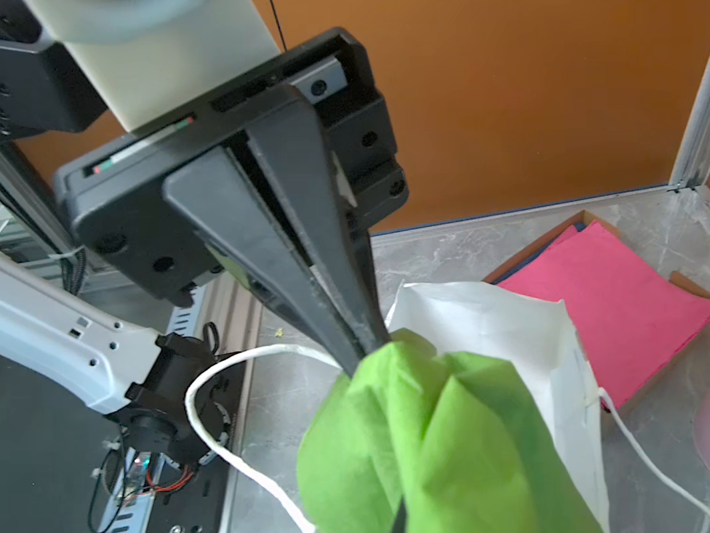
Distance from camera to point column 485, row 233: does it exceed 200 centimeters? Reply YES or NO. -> NO.
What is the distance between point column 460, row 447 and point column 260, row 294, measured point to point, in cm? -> Roughly 10.7 centimeters.
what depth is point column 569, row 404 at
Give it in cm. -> 26.3 centimeters.
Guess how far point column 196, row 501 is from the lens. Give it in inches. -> Roughly 20.9 inches.
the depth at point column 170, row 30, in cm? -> Roughly 12.7 centimeters.
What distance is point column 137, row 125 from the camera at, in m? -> It's roughly 0.151 meters from the lens.
